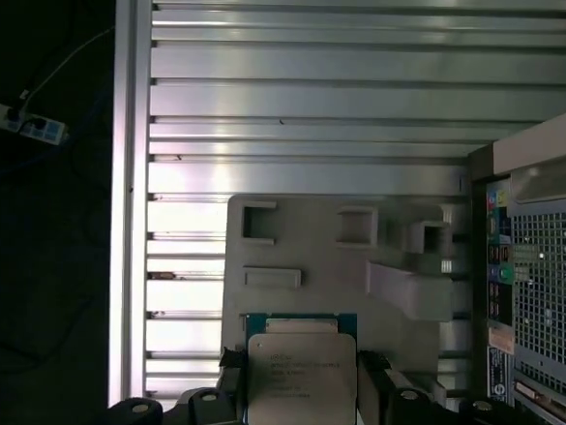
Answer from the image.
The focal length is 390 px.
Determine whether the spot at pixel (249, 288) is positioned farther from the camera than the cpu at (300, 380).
yes

